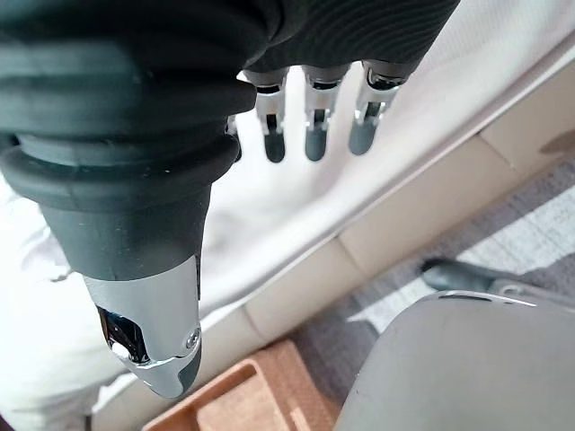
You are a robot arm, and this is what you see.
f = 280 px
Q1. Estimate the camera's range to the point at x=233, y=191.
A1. 31.7 centimetres

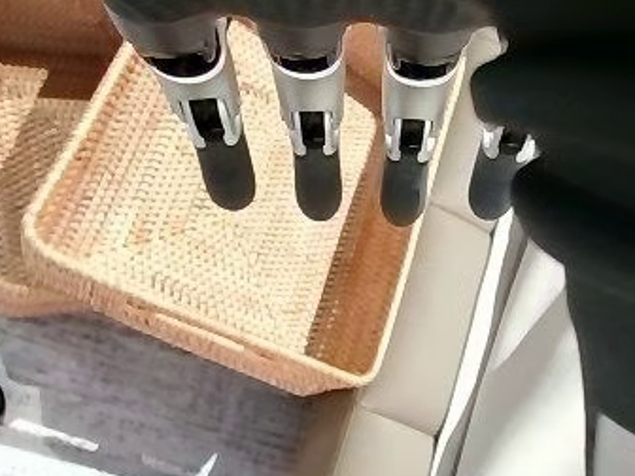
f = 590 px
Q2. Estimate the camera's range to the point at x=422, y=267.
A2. 52.1 centimetres

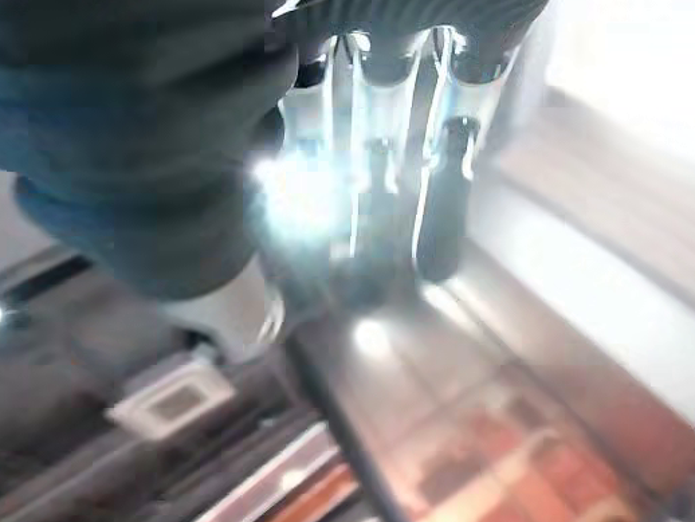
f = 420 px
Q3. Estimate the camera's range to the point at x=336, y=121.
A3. 11.9 centimetres

